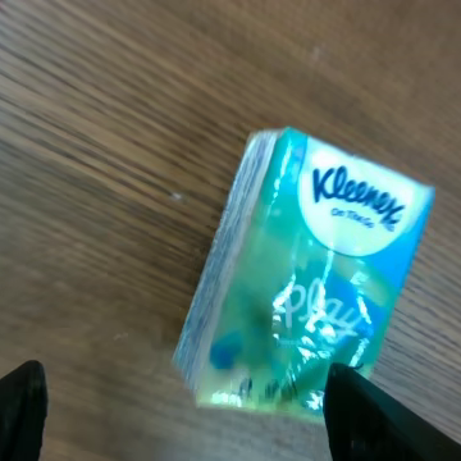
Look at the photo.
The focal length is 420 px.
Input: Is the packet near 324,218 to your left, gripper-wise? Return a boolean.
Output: false
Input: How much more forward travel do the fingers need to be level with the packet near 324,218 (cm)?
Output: 2.1 centimetres from the fingertips.
